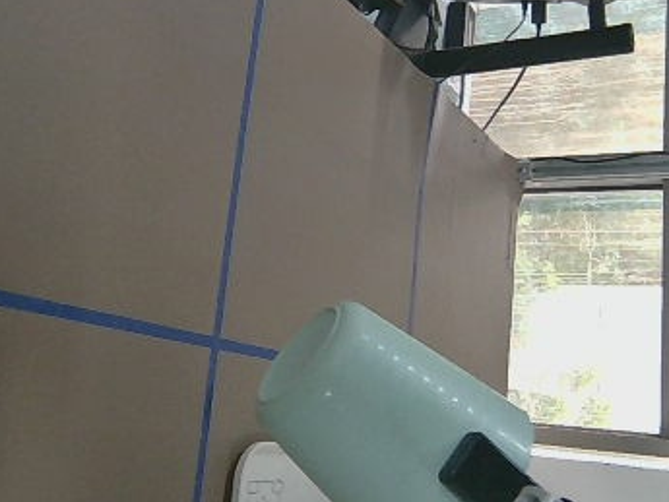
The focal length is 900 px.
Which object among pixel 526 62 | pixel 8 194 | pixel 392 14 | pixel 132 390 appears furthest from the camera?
pixel 526 62

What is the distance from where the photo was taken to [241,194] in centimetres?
80.5

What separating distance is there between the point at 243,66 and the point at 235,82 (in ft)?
0.068

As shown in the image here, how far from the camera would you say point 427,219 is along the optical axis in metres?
1.162

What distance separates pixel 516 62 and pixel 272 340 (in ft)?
2.120

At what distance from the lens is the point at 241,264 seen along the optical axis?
0.805 m

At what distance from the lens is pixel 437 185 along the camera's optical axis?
1187 mm

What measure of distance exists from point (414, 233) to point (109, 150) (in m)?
0.538

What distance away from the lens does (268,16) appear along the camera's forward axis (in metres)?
0.842

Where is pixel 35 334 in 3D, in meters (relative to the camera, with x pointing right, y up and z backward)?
(-0.199, -0.056, -0.602)

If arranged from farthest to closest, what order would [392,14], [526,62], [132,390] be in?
[526,62], [392,14], [132,390]

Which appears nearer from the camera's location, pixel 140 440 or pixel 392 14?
pixel 140 440

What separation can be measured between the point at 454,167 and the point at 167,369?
637 millimetres

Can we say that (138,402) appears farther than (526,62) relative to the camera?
No

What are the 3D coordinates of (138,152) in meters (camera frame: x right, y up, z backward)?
(-0.150, 0.076, -0.688)

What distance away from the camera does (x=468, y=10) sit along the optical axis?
1476mm

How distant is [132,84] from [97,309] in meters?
0.173

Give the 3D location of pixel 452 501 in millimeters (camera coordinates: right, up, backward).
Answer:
(48, -101, -367)

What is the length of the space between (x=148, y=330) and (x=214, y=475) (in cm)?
15.4

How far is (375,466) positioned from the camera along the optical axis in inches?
14.65

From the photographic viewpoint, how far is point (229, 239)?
0.790 metres

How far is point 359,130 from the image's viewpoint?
39.35 inches
